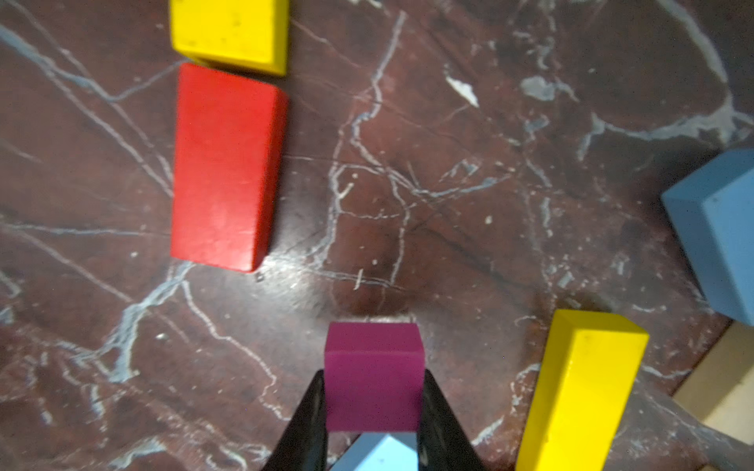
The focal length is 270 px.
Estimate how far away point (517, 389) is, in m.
0.13
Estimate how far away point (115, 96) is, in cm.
9.5
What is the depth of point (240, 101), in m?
0.08
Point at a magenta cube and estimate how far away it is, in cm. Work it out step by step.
Location: (372, 354)
Opposite edges: (323, 376), (424, 376)
Span in the image = 424 - 323 = 101 px
Physical span ≈ 3.0 cm
Depth = focal length * physical span / span in the image = 270 * 3.0 / 101 = 8.0 cm
